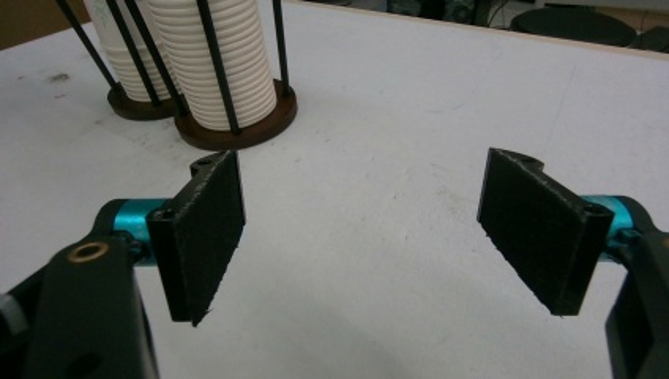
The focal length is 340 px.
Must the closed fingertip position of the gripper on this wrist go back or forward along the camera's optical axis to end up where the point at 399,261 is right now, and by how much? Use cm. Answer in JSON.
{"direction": "forward", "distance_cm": 7.7}

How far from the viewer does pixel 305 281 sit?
0.184m

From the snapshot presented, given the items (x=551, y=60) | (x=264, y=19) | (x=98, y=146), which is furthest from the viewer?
(x=264, y=19)

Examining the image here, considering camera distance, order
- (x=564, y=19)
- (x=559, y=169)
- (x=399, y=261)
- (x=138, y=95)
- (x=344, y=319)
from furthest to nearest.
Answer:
(x=564, y=19)
(x=138, y=95)
(x=559, y=169)
(x=399, y=261)
(x=344, y=319)

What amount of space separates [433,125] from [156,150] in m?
0.227

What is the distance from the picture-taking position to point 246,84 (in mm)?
256

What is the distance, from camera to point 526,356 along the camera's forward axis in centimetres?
14.9

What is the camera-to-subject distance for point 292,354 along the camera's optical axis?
0.514ft

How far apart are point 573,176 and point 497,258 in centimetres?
9.4

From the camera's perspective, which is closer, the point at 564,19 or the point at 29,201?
the point at 29,201

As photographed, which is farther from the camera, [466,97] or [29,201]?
[466,97]

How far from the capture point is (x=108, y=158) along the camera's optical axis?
0.912 feet

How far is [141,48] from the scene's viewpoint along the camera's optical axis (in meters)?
0.287

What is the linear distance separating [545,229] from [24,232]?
0.292 metres

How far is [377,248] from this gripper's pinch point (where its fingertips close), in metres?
0.090

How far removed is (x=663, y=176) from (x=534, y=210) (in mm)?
213

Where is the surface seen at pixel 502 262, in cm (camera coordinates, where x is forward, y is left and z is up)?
(18.4, -9.1, -4.0)

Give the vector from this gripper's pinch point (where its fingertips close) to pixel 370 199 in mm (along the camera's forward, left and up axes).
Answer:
(113, -15, 0)

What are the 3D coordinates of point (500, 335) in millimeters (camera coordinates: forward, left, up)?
(157, -77, -67)

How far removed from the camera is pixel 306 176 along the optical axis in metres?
0.245

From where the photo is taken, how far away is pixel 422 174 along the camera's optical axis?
9.41 inches

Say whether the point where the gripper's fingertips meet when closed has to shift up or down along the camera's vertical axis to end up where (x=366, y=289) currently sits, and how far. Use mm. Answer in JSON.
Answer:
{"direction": "down", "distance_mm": 46}

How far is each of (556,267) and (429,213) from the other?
13.4 cm

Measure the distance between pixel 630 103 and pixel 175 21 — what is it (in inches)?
14.00

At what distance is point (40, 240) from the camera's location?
21.8cm

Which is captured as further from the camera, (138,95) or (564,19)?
(564,19)

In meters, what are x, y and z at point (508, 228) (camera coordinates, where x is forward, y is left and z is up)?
(0.097, -0.050, -0.011)
